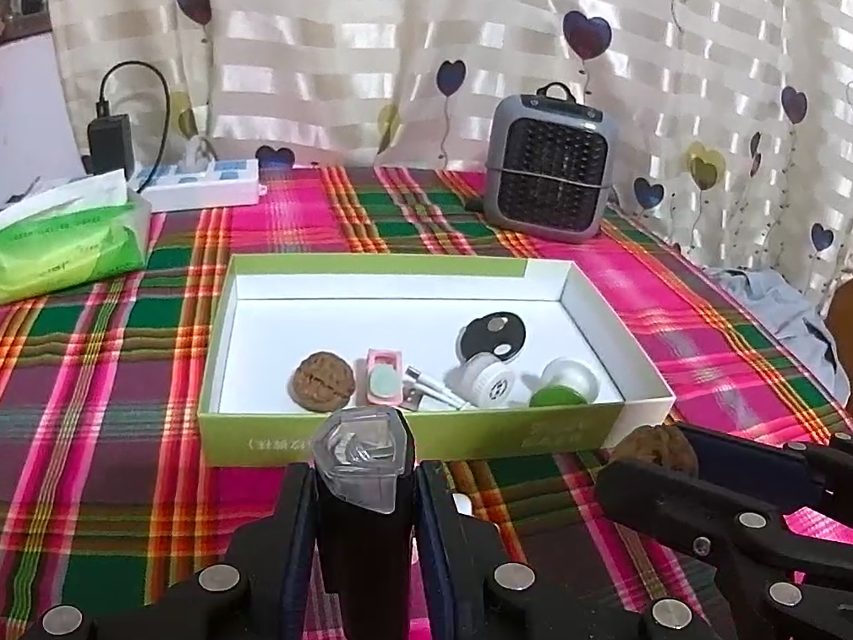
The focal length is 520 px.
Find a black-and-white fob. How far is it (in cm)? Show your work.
Position in the image: (494, 337)
Edge pixels: (458, 338), (526, 335)
Size in the image = sqrt((526 - 458)^2 + (338 - 335)^2) = 68 px
Physical size ≈ 4.2 cm
Depth = focal length * physical size / size in the image = 520 * 4.2 / 68 = 32.1 cm
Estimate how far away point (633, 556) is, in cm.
20.4
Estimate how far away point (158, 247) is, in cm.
41.0
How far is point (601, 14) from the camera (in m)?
0.49
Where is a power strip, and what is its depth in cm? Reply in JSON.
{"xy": [201, 185], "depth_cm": 47.1}
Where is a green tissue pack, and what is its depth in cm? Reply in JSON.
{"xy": [62, 248], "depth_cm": 33.9}
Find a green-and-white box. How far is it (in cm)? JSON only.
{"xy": [430, 443], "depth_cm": 23.5}
